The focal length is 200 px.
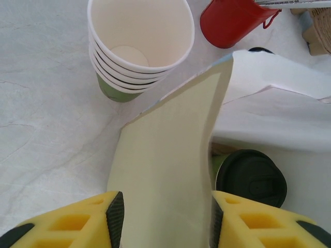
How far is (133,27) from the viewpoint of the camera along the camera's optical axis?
223mm

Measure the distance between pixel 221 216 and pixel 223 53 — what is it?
385mm

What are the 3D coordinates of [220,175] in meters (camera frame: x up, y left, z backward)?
(-0.059, -0.067, -0.234)

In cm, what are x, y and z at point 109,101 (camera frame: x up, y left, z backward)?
(3.7, 8.3, -31.5)

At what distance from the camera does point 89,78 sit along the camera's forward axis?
0.310 meters

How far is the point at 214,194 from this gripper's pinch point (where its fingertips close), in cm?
2.4

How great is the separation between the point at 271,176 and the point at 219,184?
0.065 metres

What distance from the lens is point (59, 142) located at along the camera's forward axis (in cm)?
28.6

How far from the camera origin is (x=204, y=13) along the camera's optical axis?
14.80 inches

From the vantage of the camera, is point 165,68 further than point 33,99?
No

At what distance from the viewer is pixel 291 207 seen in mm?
242

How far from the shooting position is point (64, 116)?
0.959 feet

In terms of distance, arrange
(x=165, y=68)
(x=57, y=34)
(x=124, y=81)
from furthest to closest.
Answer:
(x=57, y=34) > (x=124, y=81) > (x=165, y=68)

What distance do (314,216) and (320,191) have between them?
0.094 ft

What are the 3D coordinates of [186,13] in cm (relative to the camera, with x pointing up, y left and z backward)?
(9.8, -2.1, -17.7)

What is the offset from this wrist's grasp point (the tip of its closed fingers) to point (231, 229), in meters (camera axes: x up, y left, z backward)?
(0.003, -0.020, 0.032)

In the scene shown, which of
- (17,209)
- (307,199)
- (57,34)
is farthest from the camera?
(57,34)

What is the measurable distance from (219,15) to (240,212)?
0.350m

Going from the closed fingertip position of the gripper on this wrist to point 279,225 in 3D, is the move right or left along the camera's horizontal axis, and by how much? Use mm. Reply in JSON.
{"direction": "right", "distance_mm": 35}

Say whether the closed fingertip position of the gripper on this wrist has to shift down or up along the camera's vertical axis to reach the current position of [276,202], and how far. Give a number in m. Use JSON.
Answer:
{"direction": "down", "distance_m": 0.056}

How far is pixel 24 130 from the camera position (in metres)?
0.274

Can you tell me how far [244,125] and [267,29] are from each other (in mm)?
377

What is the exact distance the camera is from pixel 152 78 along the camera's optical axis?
18.8cm

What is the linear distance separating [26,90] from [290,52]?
1.735 ft

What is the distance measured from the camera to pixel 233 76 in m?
0.077

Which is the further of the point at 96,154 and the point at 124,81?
the point at 96,154

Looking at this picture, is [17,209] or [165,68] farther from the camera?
[17,209]
